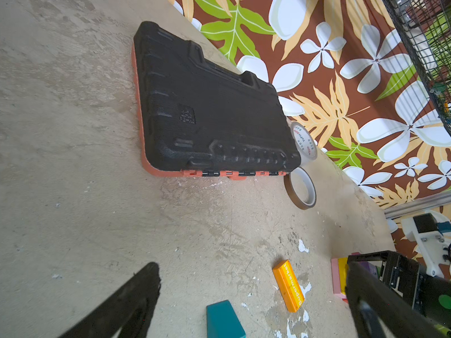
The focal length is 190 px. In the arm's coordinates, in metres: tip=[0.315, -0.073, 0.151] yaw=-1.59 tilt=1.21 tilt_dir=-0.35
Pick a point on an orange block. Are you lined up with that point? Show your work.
Orange block: pixel (285, 276)
Spot straight below the gripper: (153, 295)
Gap right in the image ≈ 0.172 m
Gap up in the image ≈ 0.027 m
Image right, in the arm's axes = (cos(yaw), sin(yaw)) = (cos(-1.59), sin(-1.59)) = (-0.019, -1.000)
Image up, in the arm's axes = (-sin(yaw), cos(yaw)) = (1.000, -0.019)
Move = gap right × image right + gap up × image up = 0.172 × (-0.019, -1.000) + 0.027 × (1.000, -0.019) = (0.024, -0.173) m
Target = tip + move = (0.315, -0.073) + (0.024, -0.173) = (0.339, -0.246) m
Length of the move = √(0.024² + (-0.173)²) = 0.175 m
Lined up (within 0.02 m)? 0.175 ≥ 0.02, so no
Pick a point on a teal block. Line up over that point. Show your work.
Teal block: pixel (225, 326)
Spot straight below the gripper: (153, 295)
Gap right in the image ≈ 0.070 m
Gap up in the image ≈ -0.024 m
Image right, in the arm's axes = (cos(yaw), sin(yaw)) = (cos(-1.59), sin(-1.59)) = (-0.019, -1.000)
Image up, in the arm's axes = (-sin(yaw), cos(yaw)) = (1.000, -0.019)
Move = gap right × image right + gap up × image up = 0.070 × (-0.019, -1.000) + (-0.024) × (1.000, -0.019) = (-0.025, -0.070) m
Target = tip + move = (0.315, -0.073) + (-0.025, -0.070) = (0.290, -0.143) m
Length of the move = √((-0.025)² + (-0.070)²) = 0.074 m
Lined up before moving (within 0.02 m)? 0.074 ≥ 0.02, so no
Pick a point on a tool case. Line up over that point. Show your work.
Tool case: pixel (215, 129)
Spot straight below the gripper: (153, 295)
Gap right in the image ≈ 0.008 m
Gap up in the image ≈ 0.163 m
Image right, in the arm's axes = (cos(yaw), sin(yaw)) = (cos(-1.59), sin(-1.59)) = (-0.019, -1.000)
Image up, in the arm's axes = (-sin(yaw), cos(yaw)) = (1.000, -0.019)
Move = gap right × image right + gap up × image up = 0.008 × (-0.019, -1.000) + 0.163 × (1.000, -0.019) = (0.163, -0.011) m
Target = tip + move = (0.315, -0.073) + (0.163, -0.011) = (0.478, -0.084) m
Length of the move = √(0.163² + (-0.011)²) = 0.163 m
Lined up before moving (within 0.02 m)? 0.163 ≥ 0.02, so no
